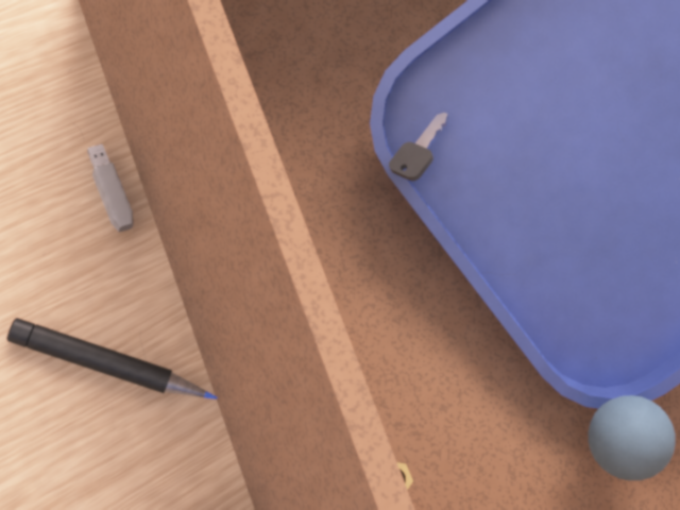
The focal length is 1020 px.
Between the marker located at 101,359 and the spot at pixel 358,119, the lens is nearest to the marker located at 101,359.
The z-distance from the camera to the plug located at 111,189 is 52 centimeters.
The spot at pixel 301,154 appears at a camera distance of 57 centimeters.
